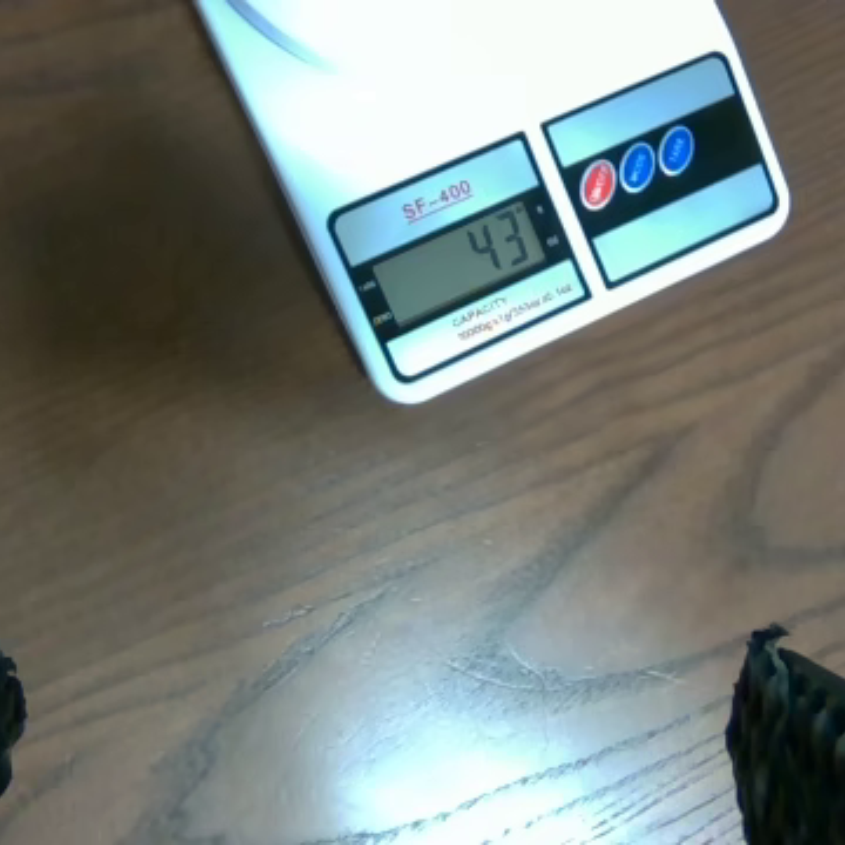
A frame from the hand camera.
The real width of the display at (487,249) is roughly 20 mm.
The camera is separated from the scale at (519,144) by 233 mm.
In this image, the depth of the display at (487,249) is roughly 232 mm.
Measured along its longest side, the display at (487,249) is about 51 mm.
